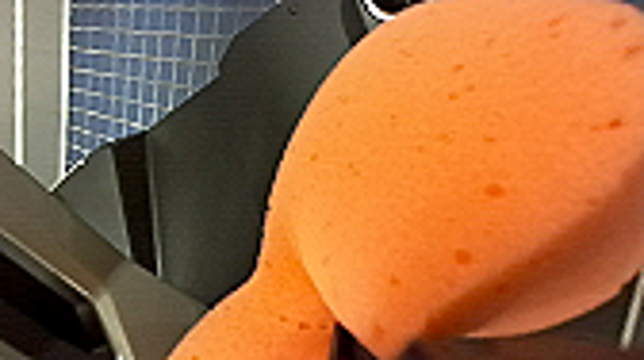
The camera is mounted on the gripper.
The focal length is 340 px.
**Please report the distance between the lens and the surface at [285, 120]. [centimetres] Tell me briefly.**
Along the camera's viewing axis, the surface at [285, 120] is 26.7 centimetres out.

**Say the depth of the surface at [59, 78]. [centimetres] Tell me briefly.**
From the viewpoint of this photo, the surface at [59, 78] is 87.5 centimetres away.

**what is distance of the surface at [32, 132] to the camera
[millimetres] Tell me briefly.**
The distance from the camera to the surface at [32, 132] is 863 millimetres.

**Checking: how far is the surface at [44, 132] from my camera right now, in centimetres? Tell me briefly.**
Along the camera's viewing axis, the surface at [44, 132] is 88.0 centimetres out.

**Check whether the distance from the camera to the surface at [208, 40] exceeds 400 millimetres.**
Yes.

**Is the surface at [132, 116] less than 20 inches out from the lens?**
No.

